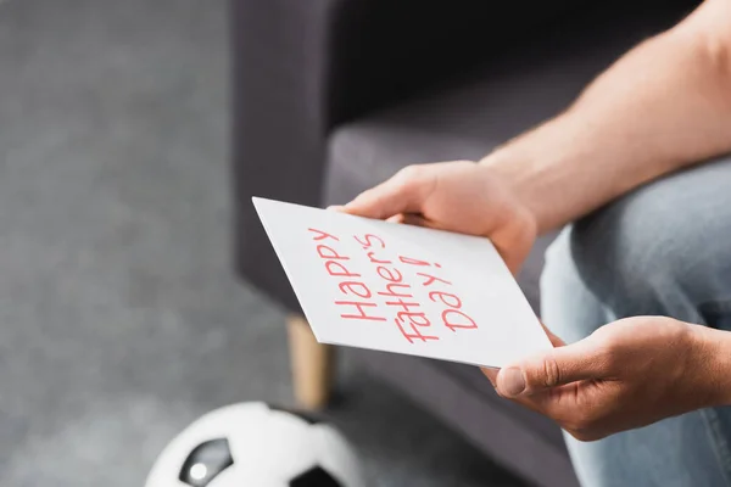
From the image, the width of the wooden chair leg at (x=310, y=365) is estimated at 0.04 metres.
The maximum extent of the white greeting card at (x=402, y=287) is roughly 0.22 metres.
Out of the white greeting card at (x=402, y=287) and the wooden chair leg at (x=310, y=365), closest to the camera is the white greeting card.
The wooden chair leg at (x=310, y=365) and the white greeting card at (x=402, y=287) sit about 0.50 metres from each other.
